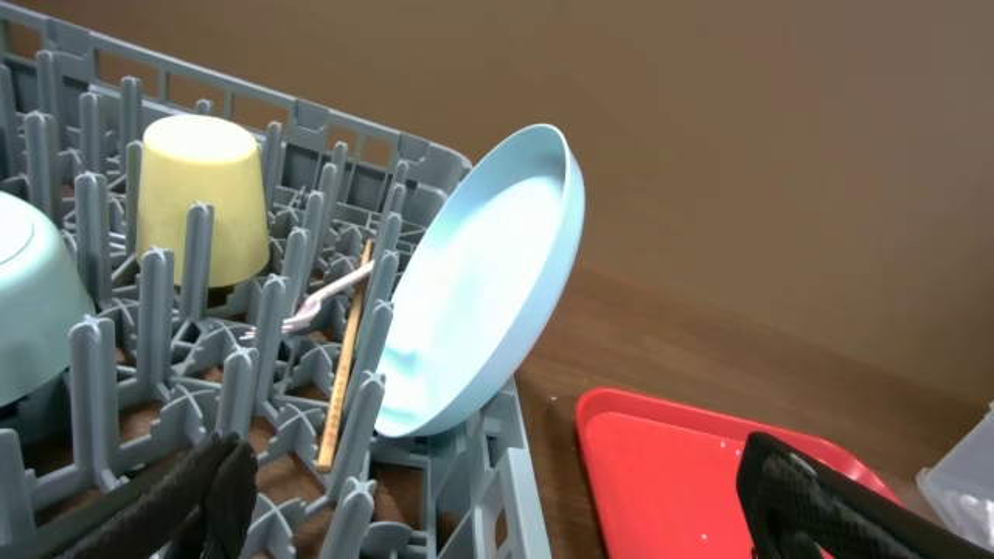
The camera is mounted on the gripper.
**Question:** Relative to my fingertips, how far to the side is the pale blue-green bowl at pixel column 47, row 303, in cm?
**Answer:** left by 17.8 cm

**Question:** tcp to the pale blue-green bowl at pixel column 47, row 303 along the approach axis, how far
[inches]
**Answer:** approximately 4.0 in

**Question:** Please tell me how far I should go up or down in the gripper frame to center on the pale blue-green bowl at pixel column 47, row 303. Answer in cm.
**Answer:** down by 2.3 cm

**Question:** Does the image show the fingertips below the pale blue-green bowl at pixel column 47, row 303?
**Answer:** yes

